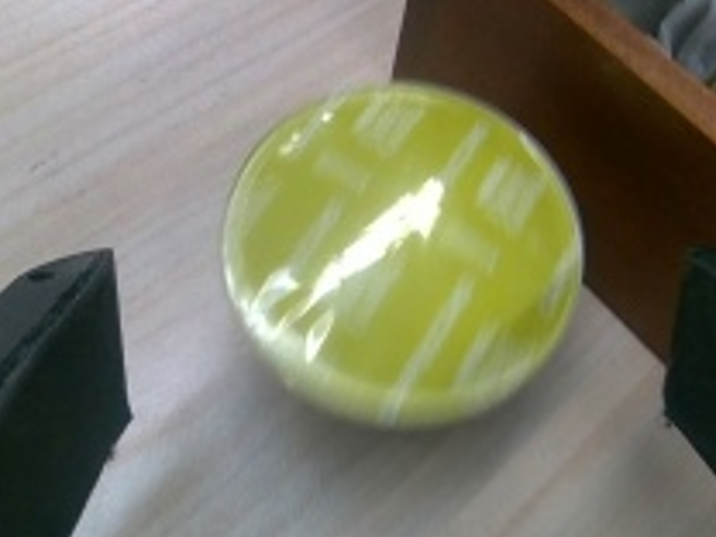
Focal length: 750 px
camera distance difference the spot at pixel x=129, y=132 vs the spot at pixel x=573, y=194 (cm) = 2.0
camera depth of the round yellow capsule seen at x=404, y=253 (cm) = 10.8
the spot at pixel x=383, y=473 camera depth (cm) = 13.5
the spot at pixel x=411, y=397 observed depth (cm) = 10.2
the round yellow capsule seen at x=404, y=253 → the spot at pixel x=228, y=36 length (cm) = 8.7
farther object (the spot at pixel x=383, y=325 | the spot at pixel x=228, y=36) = spot at pixel x=228, y=36
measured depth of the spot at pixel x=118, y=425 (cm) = 9.5
